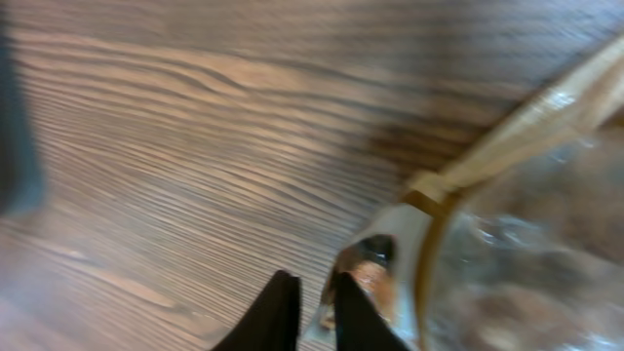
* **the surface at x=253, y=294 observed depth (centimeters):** 18
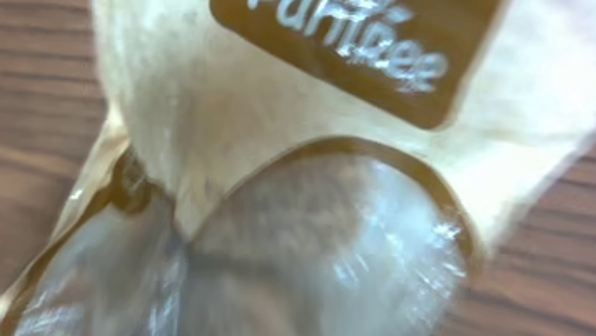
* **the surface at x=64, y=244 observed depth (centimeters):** 15
